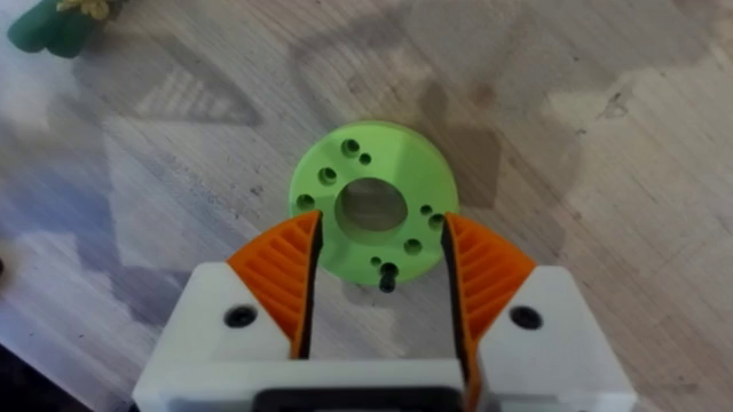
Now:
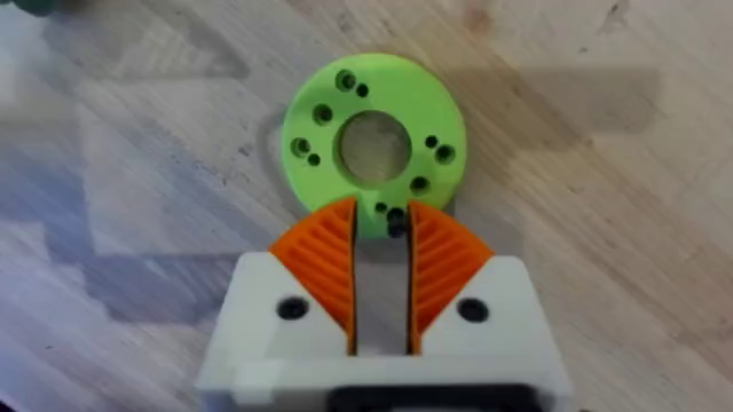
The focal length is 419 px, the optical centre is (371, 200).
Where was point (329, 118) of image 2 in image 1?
[333, 178]
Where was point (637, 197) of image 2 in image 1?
[616, 267]
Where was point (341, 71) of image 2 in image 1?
[347, 140]
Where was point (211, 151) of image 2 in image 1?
[225, 189]
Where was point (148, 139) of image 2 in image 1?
[168, 172]
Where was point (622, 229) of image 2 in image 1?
[598, 293]
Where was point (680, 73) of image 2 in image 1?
[674, 161]
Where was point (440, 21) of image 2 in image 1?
[446, 91]
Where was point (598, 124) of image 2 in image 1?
[588, 199]
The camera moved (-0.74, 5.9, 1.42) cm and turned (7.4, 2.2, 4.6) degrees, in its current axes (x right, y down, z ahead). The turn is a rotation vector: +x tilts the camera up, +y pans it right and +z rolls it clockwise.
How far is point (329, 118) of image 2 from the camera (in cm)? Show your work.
In image 1: (333, 178)
Lens distortion: small
Corrected for the turn = (333, 178) rotated by (-7.4, -2.2, -4.6) degrees = (317, 236)
Parallax in y = 236 - 118 = 118 px
Pixels from centre = 236 - 200 = 36 px
Depth = (focal length × move down - pixels from centre × move ahead) / parallax = (419 × 5.9 - 36 × 1.42) / 118 = (2472.1 - 51.12) / 118 = 2420.98 / 118 = 20.5 cm
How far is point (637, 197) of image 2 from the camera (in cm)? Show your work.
In image 1: (616, 267)
Lens distortion: small
Corrected for the turn = (616, 267) rotated by (-7.4, -2.2, -4.6) degrees = (608, 302)
Parallax in y = 302 - 197 = 105 px
Pixels from centre = 302 - 200 = 102 px
Depth = (focal length × move down - pixels from centre × move ahead) / parallax = (419 × 5.9 - 102 × 1.42) / 105 = (2472.1 - 144.84) / 105 = 2327.26 / 105 = 22.2 cm
